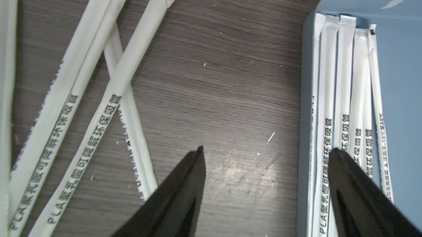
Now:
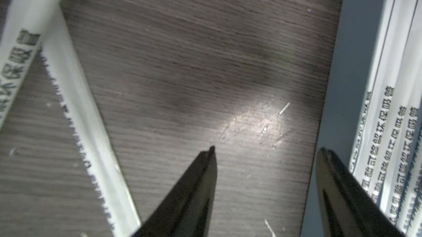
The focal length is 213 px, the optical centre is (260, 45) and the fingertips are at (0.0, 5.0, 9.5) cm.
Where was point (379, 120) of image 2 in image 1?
[342, 141]
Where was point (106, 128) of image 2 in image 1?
[151, 157]
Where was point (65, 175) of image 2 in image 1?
[122, 195]
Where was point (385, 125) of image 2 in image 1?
[347, 144]
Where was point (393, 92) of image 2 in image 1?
[349, 118]
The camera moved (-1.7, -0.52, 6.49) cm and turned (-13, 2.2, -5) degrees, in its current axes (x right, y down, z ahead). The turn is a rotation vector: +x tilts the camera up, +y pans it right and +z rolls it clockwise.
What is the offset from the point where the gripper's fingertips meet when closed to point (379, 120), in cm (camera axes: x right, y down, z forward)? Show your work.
In image 1: (342, 141)
Lens distortion: small
With the camera's turn undone = (342, 141) rotated by (13, -2.2, 5) degrees = (321, 92)
Disparity in x = 321 − 379 = -58 px
Pixels from centre = 321 − 260 = 61 px
Depth = (focal length × move right − pixels from centre × move ahead) ÷ disparity = (213 × (-1.7) − 61 × 6.49) ÷ (-58) = (-362.1 − 395.89) ÷ (-58) = -757.99 ÷ (-58) = 13.1 cm
Right of the camera ≈ 7.3 cm
Down from the camera ≈ 4.3 cm
From the fingertips = (right, down, depth) − fingertips = (7.3, 4.3, 13.1) − (0.0, 5.0, 9.5) = (7.3, -0.7, 3.6) cm
Between the fingers? no
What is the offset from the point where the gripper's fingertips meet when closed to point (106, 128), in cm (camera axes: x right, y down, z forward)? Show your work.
In image 1: (151, 157)
Lens distortion: small
With the camera's turn undone = (151, 157) rotated by (13, -2.2, 5) degrees = (143, 93)
Disparity in x = 143 − 106 = 37 px
Pixels from centre = 143 − 260 = -117 px
Depth = (focal length × move right − pixels from centre × move ahead) ÷ disparity = (213 × (-1.7) − (-117) × 6.49) ÷ 37 = (-362.1 − (-759.33)) ÷ 37 = 397.23 ÷ 37 = 10.7 cm
Right of the camera ≈ -7.7 cm
Down from the camera ≈ 3.9 cm
From the fingertips = (right, down, depth) − fingertips = (-7.7, 3.9, 10.7) − (0.0, 5.0, 9.5) = (-7.7, -1.1, 1.2) cm
Between the fingers? no
